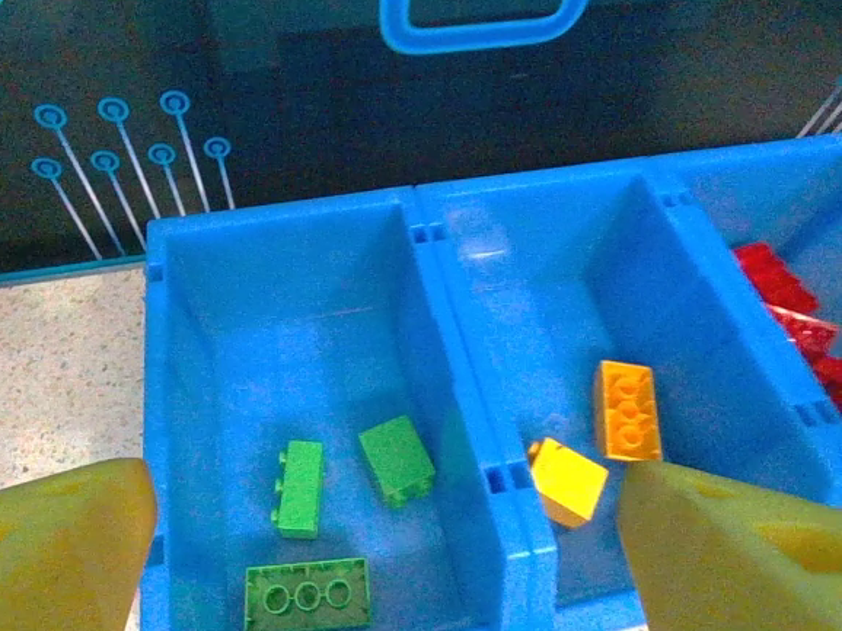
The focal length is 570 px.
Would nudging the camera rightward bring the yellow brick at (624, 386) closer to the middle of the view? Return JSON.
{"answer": "yes"}
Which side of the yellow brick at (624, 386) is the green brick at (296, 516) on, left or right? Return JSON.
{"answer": "left"}
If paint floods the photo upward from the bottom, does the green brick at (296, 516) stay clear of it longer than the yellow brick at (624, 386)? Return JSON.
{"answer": "no"}
